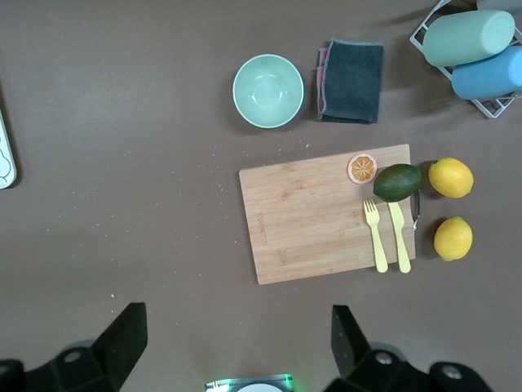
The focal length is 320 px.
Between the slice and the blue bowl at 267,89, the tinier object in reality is the slice.
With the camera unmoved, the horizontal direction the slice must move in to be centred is left.
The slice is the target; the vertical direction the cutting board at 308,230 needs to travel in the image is up.
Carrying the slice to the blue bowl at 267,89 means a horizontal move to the left in the frame.
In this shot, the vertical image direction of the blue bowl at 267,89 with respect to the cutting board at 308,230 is up.
